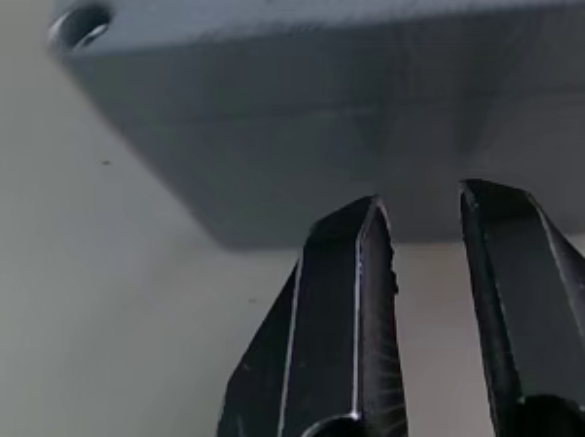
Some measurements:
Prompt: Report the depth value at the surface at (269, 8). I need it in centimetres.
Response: 8.5 cm

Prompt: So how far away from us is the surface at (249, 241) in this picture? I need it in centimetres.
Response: 12.9 cm

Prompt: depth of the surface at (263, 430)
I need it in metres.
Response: 0.066 m

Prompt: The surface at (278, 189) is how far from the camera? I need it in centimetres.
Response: 11.3 cm

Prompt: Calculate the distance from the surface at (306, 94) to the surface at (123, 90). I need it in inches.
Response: 0.9 in

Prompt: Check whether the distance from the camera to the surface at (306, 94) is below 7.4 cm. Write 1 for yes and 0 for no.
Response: 0

